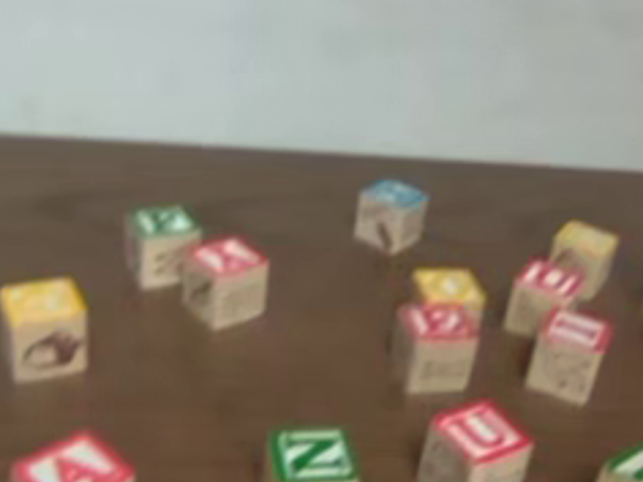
What's the depth of pixel (508,347) in this frame?
[A] 23 centimetres
[B] 44 centimetres
B
Taking depth into account, what's the distance between pixel (426,58) and pixel (508,347)?
[A] 13 centimetres
[B] 25 centimetres
[C] 7 centimetres
B
Where along the depth axis is pixel (426,58), counting from the camera?
[A] 62 centimetres
[B] 38 centimetres
[C] 24 centimetres
A
Please identify which of pixel (287,142) and pixel (448,480) is nearest the camera.
[A] pixel (287,142)
[B] pixel (448,480)
B
